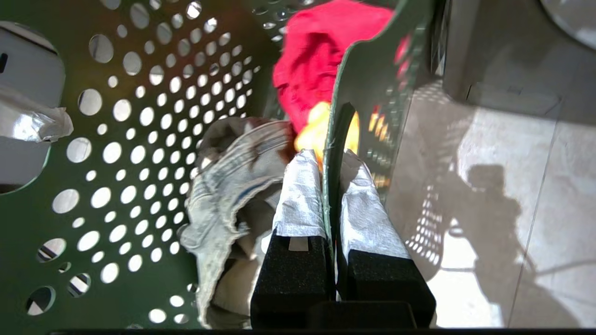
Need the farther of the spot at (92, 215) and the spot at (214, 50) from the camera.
the spot at (214, 50)
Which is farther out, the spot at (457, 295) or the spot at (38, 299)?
the spot at (457, 295)
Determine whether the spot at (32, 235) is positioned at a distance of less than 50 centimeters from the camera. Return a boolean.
true
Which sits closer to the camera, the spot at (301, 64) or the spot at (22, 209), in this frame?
the spot at (22, 209)
